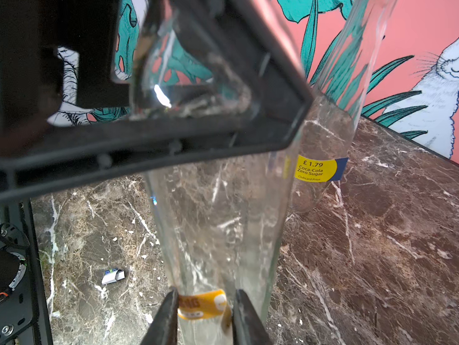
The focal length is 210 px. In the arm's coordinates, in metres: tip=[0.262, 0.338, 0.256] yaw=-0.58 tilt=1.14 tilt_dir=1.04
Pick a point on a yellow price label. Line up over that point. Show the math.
Yellow price label: pixel (313, 171)
Going straight down, the gripper lands at: (224, 339)
Gap right in the picture ≈ 0.129 m
Gap up in the picture ≈ 0.160 m
Picture right, in the arm's axes = (cos(yaw), sin(yaw)) = (cos(-0.58), sin(-0.58)) = (0.836, -0.548)
Picture up, in the arm's axes = (-sin(yaw), cos(yaw)) = (0.548, 0.836)
Move = gap right × picture right + gap up × picture up = 0.129 × (0.836, -0.548) + 0.160 × (0.548, 0.836) = (0.196, 0.063) m
New position = tip + move = (0.262, 0.338) + (0.196, 0.063) = (0.458, 0.401) m
Length of the move = √(0.196² + 0.063²) = 0.206 m
Lined up before moving (within 0.02 m)? 0.206 ≥ 0.02, so no
